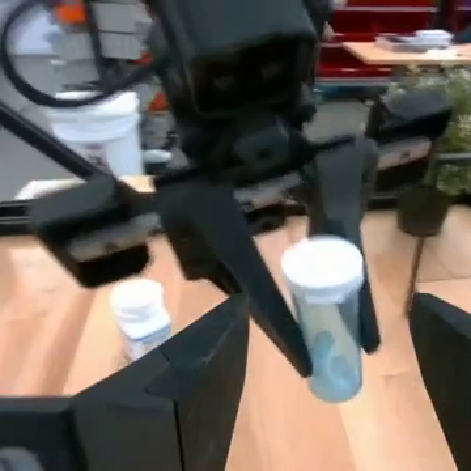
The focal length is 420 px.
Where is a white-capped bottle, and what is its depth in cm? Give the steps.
Position in the image: (136, 298)
Opposite edges: (118, 323), (165, 309)
Size in pixels = √((165 - 118)² + (323 - 309)²) = 49 px
Physical size ≈ 3.9 cm
Depth = focal length × physical size / size in pixels = 420 × 3.9 / 49 = 33.4 cm
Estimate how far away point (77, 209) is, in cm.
15.8
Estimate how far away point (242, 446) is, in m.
0.327
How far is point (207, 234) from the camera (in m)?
0.160
